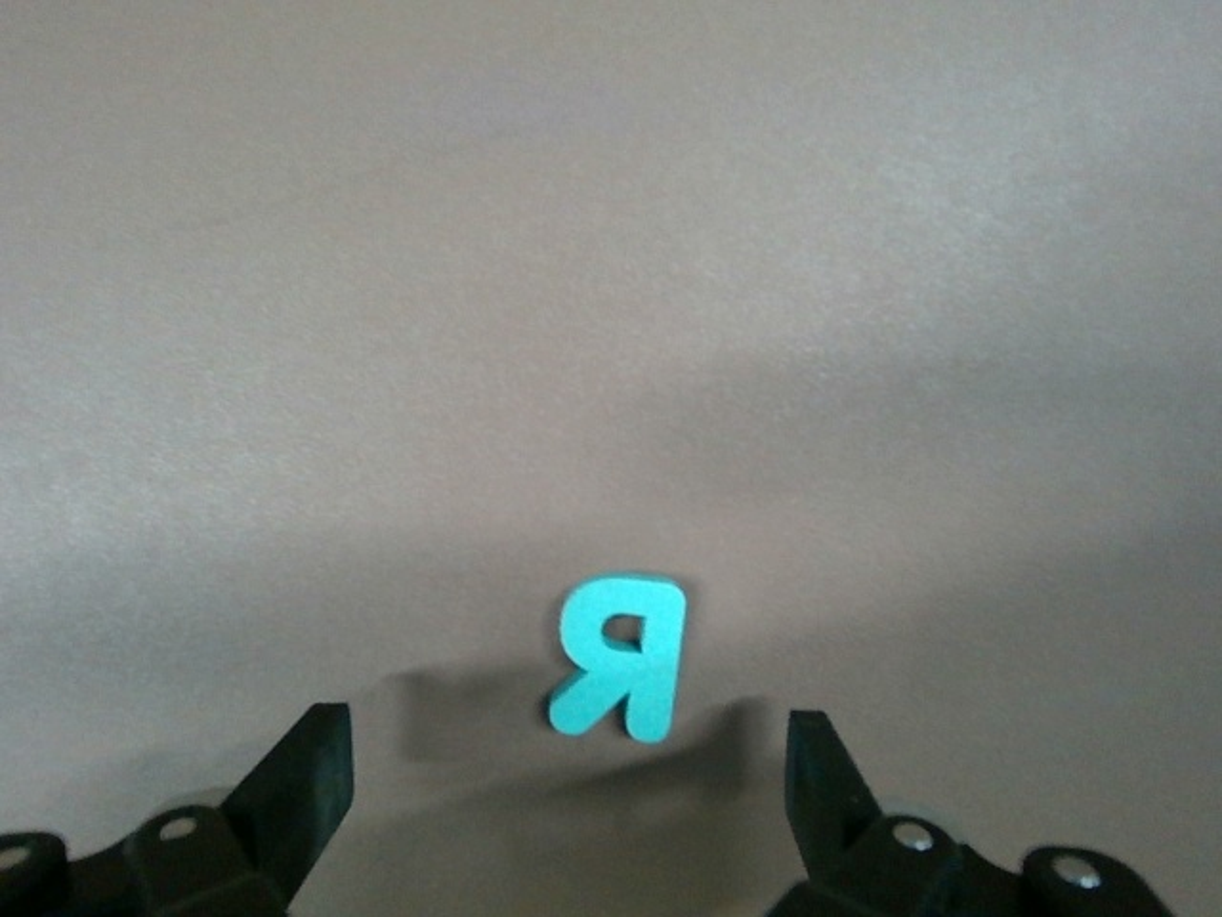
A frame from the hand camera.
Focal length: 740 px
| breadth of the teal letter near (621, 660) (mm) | 24 |
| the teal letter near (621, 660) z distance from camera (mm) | 153 |
